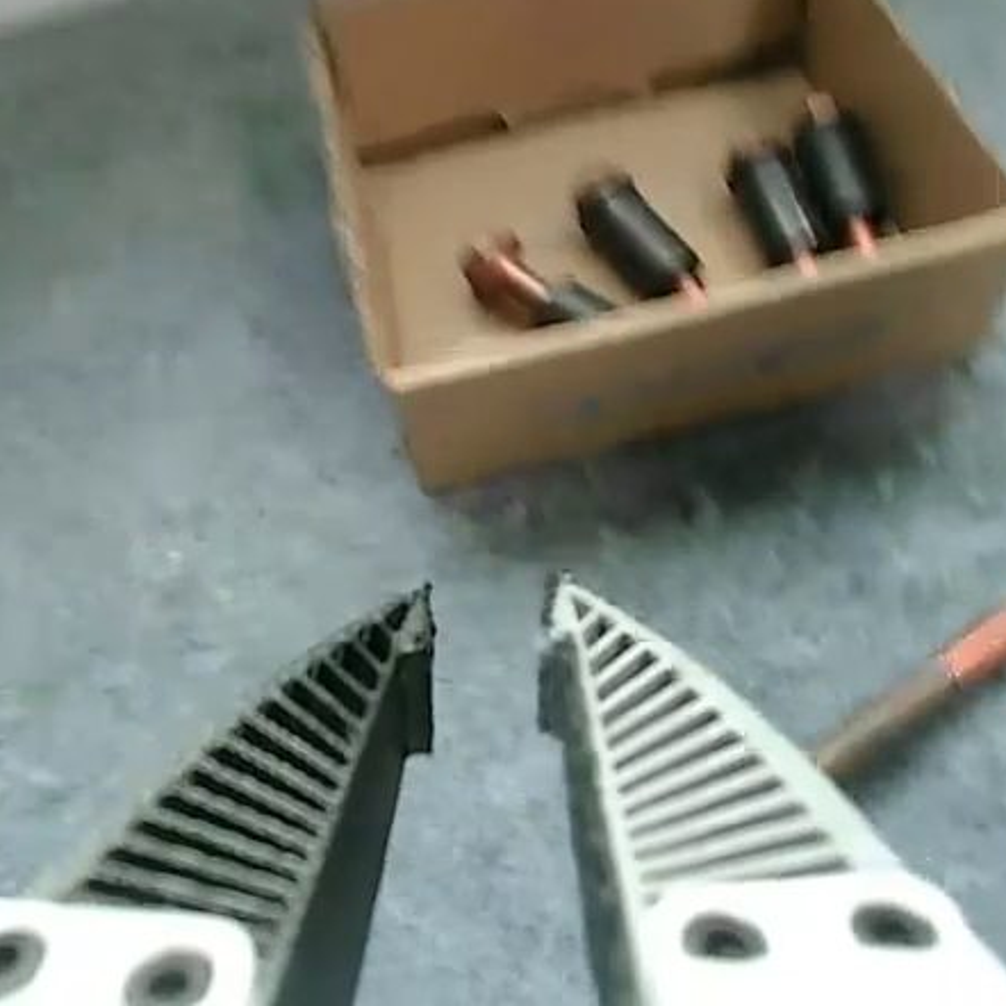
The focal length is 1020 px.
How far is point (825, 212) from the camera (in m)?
0.29
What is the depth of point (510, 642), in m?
0.25
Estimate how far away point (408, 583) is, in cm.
25.8
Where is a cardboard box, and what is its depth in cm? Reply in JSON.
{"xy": [649, 48], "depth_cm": 32.8}
